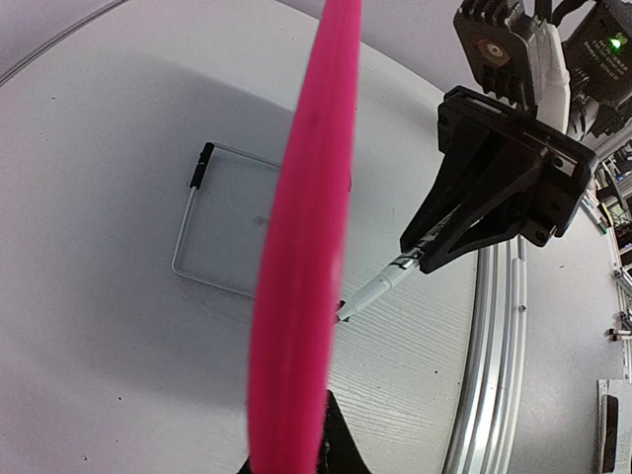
Can you tell how far pixel 439,89 is from the camera?
A: 56 inches B: 26 inches
B

Which is the far one, pixel 124,456 or pixel 58,162?
A: pixel 124,456 B: pixel 58,162
B

What distance separates pixel 153,130 from the camera?
A: 57 inches B: 28 inches C: 14 inches D: 115 inches
C

So how far away from us is pixel 364,191 in this picture?
A: 25 inches B: 7 inches C: 11 inches D: 16 inches
D

I want to know how far pixel 504,117 is from the camera.
A: 11 inches B: 6 inches
B

Are the camera and pixel 203,313 separated by more than 20 inches?
A: Yes B: No
B

